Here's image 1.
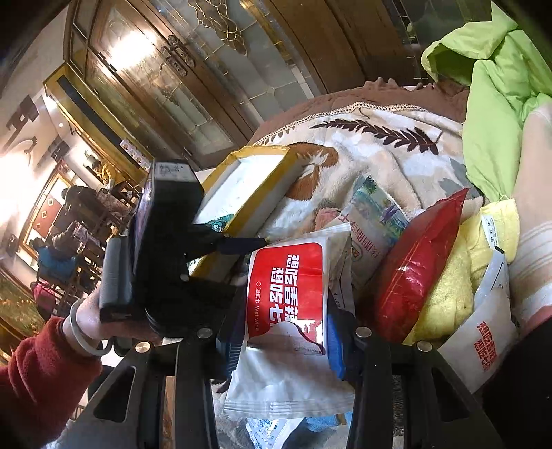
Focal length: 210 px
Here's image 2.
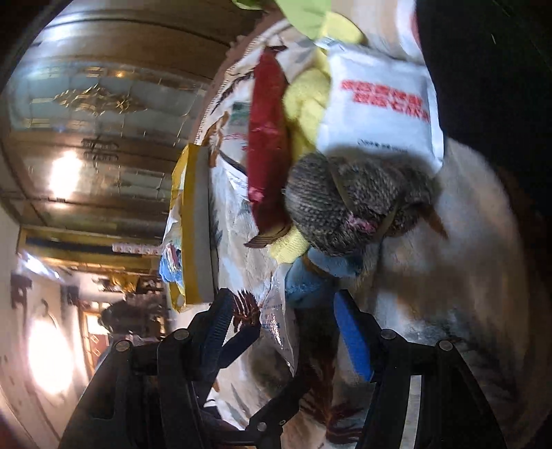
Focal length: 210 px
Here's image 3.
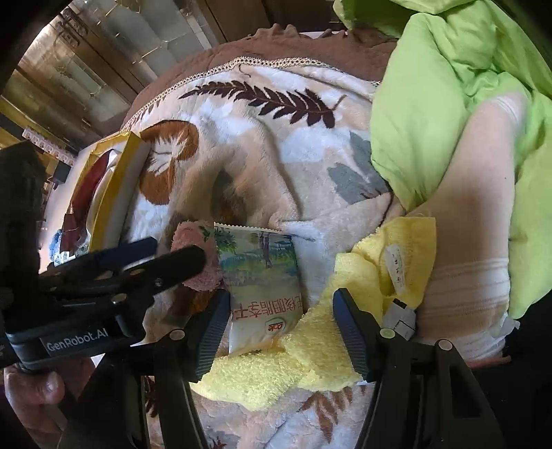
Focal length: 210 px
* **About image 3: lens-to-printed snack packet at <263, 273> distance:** 13.5 cm
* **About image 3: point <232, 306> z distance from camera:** 11.7 cm
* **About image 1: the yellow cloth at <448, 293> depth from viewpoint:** 10.2 cm
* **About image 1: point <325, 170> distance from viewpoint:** 25.7 cm
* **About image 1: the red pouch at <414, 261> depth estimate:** 11.2 cm
